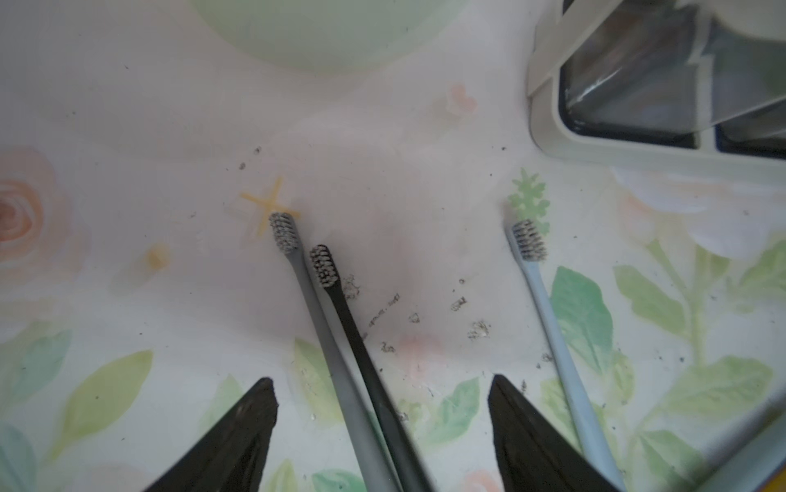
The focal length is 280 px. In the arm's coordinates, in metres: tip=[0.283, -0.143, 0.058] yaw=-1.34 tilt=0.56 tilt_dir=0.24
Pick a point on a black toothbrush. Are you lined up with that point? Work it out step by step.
Black toothbrush: at (353, 329)
Spot straight below the gripper: (385, 351)
Offset right in the picture ≈ -0.017 m
Offset up in the picture ≈ 0.011 m
Picture right, in the arm's axes = (cos(yaw), sin(yaw)) = (cos(-1.34), sin(-1.34)) = (0.229, -0.973)
Picture up, in the arm's axes = (-sin(yaw), cos(yaw)) = (0.973, 0.229)
Move = offset right * picture right + offset up * picture up = -0.017 * (0.229, -0.973) + 0.011 * (0.973, 0.229) = (0.007, 0.019) m
Goal = tip + move = (0.283, -0.143) + (0.007, 0.019) = (0.290, -0.124) m
Length of the move = sqrt(0.007^2 + 0.019^2) = 0.02025 m
Lined up (within 0.02 m)? 0.02025 >= 0.02, so no
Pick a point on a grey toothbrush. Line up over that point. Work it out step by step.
Grey toothbrush: at (324, 333)
Spot straight below the gripper: (385, 351)
Offset right in the picture ≈ -0.032 m
Offset up in the picture ≈ 0.009 m
Picture right, in the arm's axes = (cos(yaw), sin(yaw)) = (cos(-1.34), sin(-1.34)) = (0.229, -0.973)
Picture up, in the arm's axes = (-sin(yaw), cos(yaw)) = (0.973, 0.229)
Move = offset right * picture right + offset up * picture up = -0.032 * (0.229, -0.973) + 0.009 * (0.973, 0.229) = (0.001, 0.033) m
Goal = tip + move = (0.283, -0.143) + (0.001, 0.033) = (0.284, -0.110) m
Length of the move = sqrt(0.001^2 + 0.033^2) = 0.033 m
Already lined up (within 0.02 m)? 0.033 >= 0.02, so no
